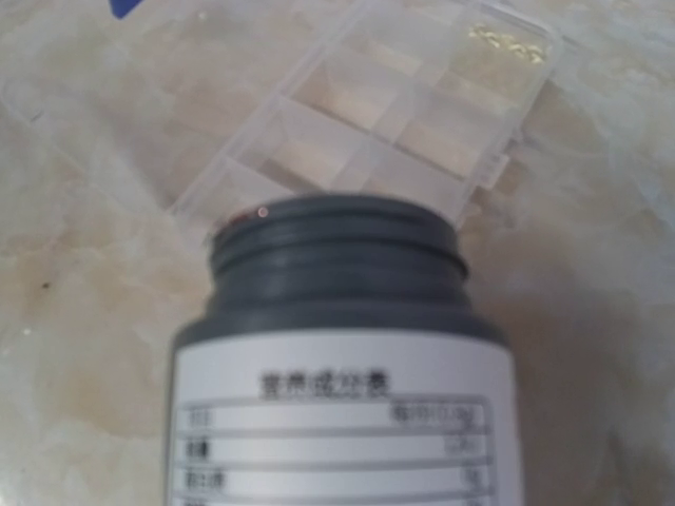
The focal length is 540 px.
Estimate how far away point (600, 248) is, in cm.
14.7
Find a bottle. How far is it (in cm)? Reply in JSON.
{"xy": [341, 378], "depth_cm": 5.5}
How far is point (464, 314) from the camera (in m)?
0.07
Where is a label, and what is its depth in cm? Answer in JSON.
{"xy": [306, 416], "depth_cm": 5.4}
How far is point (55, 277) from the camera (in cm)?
15.6
